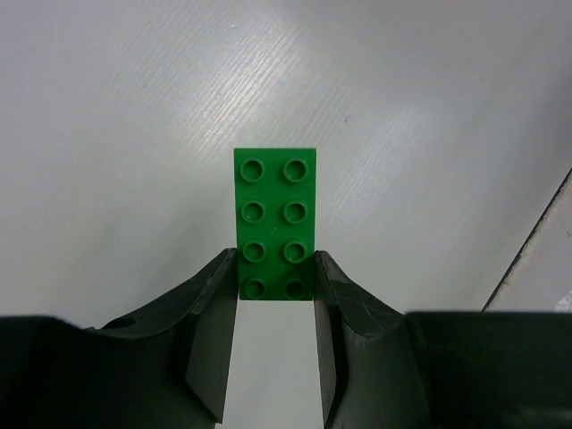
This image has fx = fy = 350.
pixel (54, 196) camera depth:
10.2 in
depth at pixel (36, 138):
9.9 in
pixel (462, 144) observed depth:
14.1 in
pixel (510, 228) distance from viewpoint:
15.4 in
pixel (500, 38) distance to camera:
14.0 in
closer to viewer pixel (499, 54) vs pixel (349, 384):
Pixel (349, 384)
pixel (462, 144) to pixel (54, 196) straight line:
14.7 in
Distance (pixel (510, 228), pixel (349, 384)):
16.1 in
